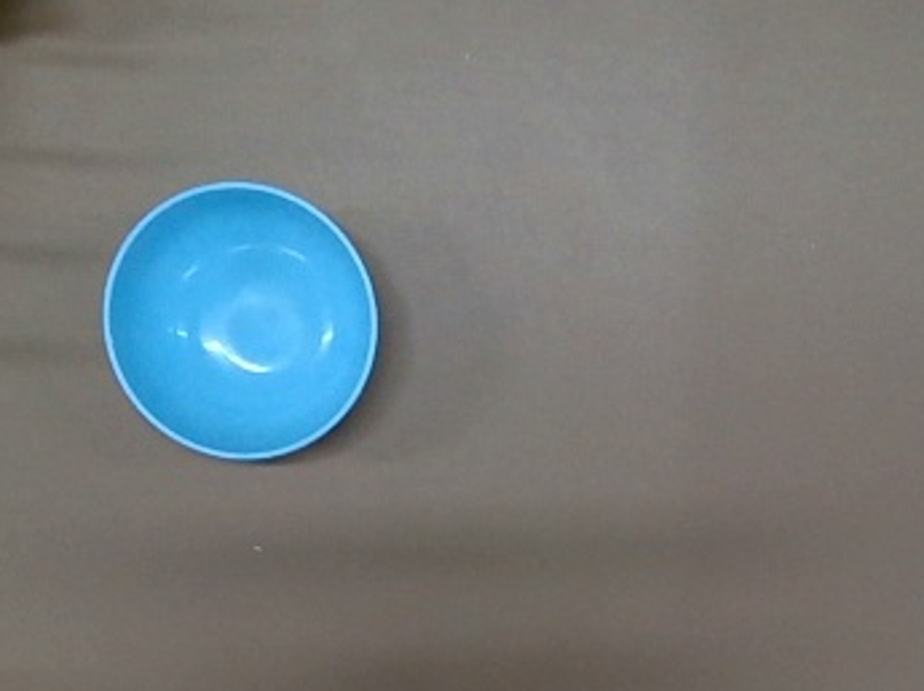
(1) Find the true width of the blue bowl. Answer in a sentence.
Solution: My estimate is 0.132m.
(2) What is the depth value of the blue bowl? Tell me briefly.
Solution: Close to 0.542m.
